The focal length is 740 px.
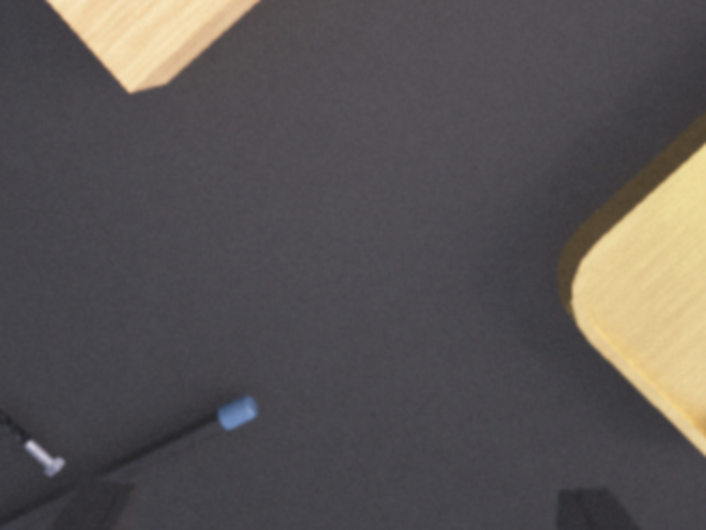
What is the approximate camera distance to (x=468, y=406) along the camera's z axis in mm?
309

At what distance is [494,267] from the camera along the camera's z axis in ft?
0.954

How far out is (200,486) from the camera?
1.056 feet

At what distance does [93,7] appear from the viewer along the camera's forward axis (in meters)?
0.221

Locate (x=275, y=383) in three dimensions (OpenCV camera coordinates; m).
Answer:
(-0.032, 0.048, 0.307)

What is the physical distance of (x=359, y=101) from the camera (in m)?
0.272

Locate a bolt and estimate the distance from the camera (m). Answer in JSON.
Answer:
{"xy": [31, 445], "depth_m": 0.310}

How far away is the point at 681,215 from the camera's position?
11.05 inches

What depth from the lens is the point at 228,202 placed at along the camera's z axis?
284 millimetres

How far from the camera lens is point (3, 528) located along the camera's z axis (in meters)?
0.319
